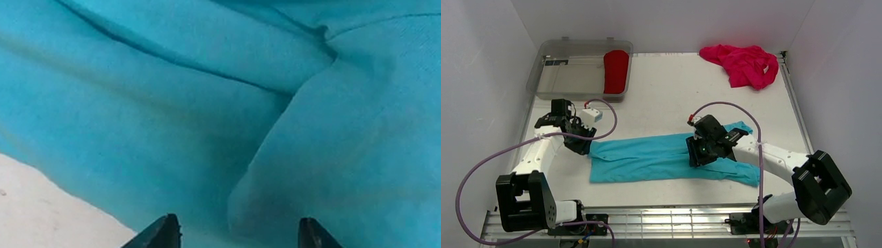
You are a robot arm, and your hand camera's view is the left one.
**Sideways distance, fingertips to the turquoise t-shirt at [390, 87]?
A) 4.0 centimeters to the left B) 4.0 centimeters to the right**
B

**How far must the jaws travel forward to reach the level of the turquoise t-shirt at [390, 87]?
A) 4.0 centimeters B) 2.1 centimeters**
B

